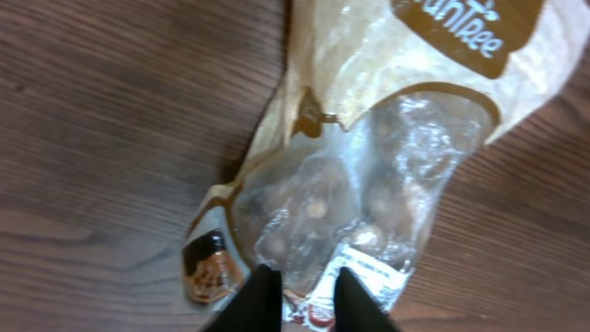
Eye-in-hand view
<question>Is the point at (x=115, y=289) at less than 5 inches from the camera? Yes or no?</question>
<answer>No.</answer>
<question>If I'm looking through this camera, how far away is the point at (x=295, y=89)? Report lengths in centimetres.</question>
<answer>About 15.0 centimetres.</answer>
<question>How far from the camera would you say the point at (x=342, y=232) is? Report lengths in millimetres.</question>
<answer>About 157 millimetres.</answer>
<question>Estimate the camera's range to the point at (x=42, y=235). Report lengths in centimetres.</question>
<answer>About 17.7 centimetres.</answer>
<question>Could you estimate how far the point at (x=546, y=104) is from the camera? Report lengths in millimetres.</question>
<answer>About 184 millimetres.</answer>
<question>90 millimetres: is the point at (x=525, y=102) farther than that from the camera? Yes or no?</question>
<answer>Yes.</answer>
